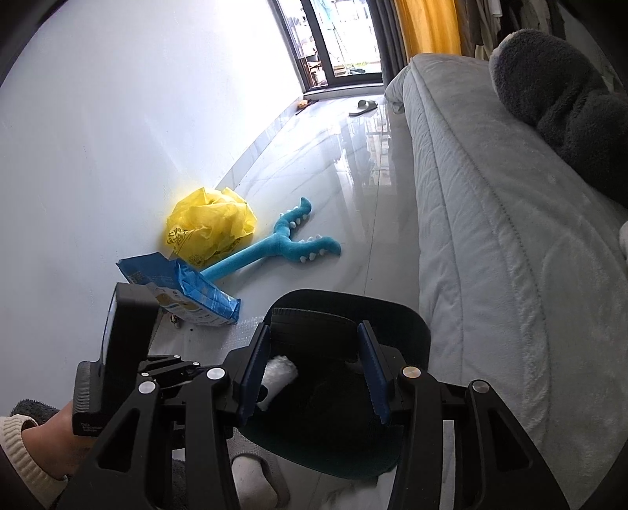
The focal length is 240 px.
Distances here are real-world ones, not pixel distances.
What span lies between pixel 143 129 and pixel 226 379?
3.093 feet

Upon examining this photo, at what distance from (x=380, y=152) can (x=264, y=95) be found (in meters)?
0.903

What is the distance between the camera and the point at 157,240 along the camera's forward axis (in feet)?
2.475

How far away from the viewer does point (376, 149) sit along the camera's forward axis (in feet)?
3.303

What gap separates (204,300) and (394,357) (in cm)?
55.9

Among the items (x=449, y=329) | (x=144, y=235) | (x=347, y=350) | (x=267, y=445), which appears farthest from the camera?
(x=144, y=235)

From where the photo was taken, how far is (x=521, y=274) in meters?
0.109

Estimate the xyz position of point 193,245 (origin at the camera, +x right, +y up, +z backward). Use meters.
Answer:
(-0.409, 0.065, -0.751)

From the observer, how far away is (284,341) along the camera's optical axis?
11.8 cm

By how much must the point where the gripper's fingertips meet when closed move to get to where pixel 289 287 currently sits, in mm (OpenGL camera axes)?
(-70, -30, -563)

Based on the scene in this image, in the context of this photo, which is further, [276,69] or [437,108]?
[276,69]

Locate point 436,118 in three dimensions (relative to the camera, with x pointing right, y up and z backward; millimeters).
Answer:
(194, 232, -294)

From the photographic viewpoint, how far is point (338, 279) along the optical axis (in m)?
0.665

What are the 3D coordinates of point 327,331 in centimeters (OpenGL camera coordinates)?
(0.7, -3.1, -10.9)

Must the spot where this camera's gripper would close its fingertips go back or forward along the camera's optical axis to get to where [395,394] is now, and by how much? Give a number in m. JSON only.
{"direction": "back", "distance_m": 0.061}

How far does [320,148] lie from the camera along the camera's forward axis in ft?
3.731

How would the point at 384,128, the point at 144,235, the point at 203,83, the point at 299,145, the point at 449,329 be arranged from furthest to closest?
the point at 299,145
the point at 384,128
the point at 203,83
the point at 144,235
the point at 449,329

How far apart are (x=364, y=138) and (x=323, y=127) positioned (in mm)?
338

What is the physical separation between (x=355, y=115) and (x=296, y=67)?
0.905 meters

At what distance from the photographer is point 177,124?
74.1 cm

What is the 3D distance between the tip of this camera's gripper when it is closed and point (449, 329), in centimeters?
12.4

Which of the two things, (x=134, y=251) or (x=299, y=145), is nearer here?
(x=134, y=251)

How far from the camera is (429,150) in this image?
0.337 meters

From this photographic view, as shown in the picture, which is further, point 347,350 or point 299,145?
point 299,145

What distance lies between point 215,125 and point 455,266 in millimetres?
1163

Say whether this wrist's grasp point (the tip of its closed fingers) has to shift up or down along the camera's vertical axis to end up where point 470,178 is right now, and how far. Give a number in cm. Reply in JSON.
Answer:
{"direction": "up", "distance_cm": 11.7}

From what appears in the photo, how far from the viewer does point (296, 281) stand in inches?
27.48
